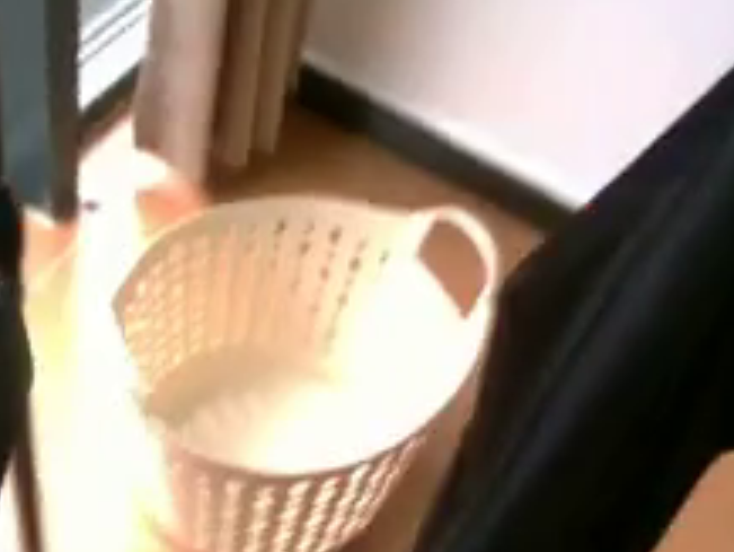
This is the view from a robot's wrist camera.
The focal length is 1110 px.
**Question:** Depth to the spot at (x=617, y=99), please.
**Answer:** 61.2 inches from the camera.

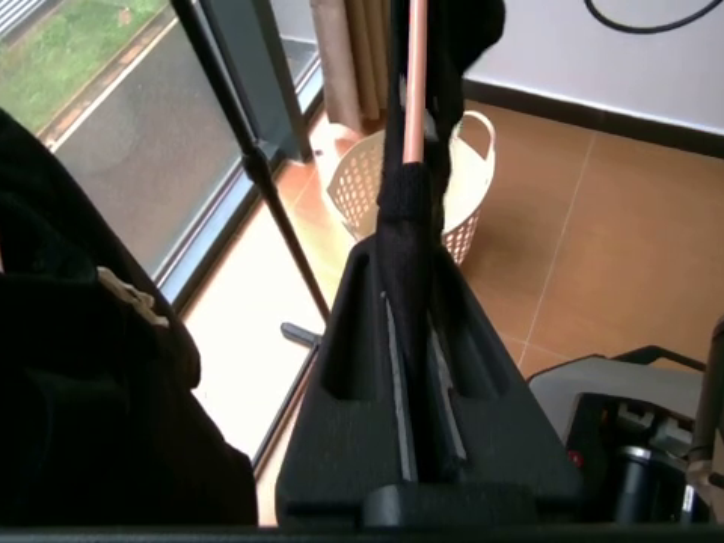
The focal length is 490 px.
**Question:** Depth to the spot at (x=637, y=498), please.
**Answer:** 35.7 inches from the camera.

